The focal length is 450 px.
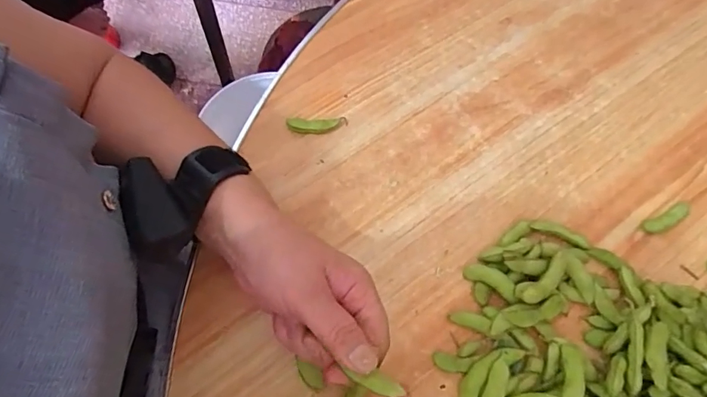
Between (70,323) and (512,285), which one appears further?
(512,285)

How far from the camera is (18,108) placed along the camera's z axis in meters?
0.198

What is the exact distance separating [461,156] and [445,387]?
0.193 metres

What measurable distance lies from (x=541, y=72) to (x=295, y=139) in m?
0.249

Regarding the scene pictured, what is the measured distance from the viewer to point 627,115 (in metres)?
0.430

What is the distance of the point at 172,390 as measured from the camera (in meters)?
0.322

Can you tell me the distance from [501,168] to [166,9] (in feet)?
4.659

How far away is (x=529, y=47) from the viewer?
1.486ft

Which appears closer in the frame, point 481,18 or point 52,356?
point 52,356

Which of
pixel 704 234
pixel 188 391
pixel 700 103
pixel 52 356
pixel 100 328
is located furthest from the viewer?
pixel 700 103

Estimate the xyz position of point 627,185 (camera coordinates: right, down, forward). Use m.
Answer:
(0.241, -0.011, 0.403)

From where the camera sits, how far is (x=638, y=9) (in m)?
0.484

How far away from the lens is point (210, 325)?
33.9 centimetres

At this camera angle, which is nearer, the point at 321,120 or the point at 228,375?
the point at 228,375

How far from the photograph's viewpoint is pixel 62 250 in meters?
0.208

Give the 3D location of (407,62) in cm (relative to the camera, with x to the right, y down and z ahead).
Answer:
(5.2, -13.2, 43.8)

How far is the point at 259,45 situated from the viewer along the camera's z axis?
4.655 feet

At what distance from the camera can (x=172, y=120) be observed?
331mm

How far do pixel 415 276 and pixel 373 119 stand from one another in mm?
147

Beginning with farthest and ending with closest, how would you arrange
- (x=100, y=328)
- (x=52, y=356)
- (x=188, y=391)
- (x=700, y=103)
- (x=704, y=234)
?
(x=700, y=103)
(x=704, y=234)
(x=188, y=391)
(x=100, y=328)
(x=52, y=356)

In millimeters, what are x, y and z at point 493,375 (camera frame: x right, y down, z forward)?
(100, 127, 324)

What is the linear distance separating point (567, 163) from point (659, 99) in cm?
12.5
